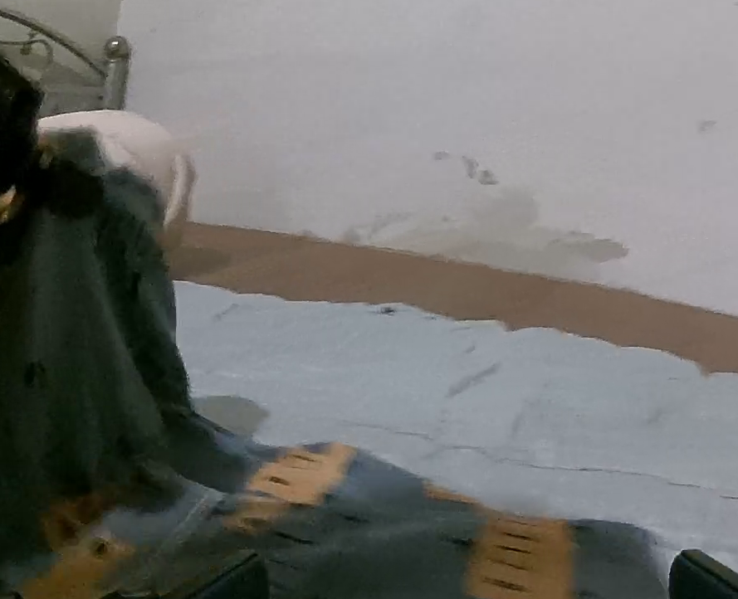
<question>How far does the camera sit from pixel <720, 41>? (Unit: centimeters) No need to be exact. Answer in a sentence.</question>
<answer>In camera coordinates, pixel <720, 41> has a depth of 114 centimeters.</answer>
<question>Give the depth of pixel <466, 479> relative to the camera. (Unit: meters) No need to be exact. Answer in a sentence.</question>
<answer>Seen from the camera, pixel <466, 479> lies at a depth of 0.34 meters.</answer>
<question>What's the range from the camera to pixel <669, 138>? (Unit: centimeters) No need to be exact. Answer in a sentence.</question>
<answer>The distance between the lens and pixel <669, 138> is 123 centimeters.</answer>
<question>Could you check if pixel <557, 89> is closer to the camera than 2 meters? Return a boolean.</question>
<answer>True</answer>
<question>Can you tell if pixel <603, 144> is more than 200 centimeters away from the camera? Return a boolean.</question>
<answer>False</answer>
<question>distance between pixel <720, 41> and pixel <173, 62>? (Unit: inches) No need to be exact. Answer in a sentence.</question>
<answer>In the real scene, pixel <720, 41> and pixel <173, 62> are separated by 58 inches, point to point.</answer>
